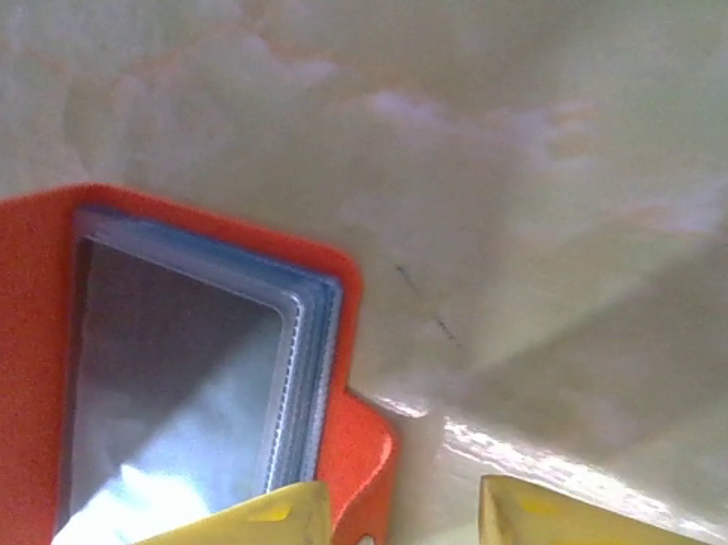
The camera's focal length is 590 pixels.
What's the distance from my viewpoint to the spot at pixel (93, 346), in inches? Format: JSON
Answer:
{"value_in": 5.7}
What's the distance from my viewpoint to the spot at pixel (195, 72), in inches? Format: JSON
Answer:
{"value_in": 5.0}
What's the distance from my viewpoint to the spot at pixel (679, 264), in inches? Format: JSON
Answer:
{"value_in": 3.6}
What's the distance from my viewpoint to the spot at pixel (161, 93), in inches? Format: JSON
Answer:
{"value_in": 5.2}
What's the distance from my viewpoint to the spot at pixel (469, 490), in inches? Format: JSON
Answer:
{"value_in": 4.6}
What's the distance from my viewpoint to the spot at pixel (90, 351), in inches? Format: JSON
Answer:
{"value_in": 5.7}
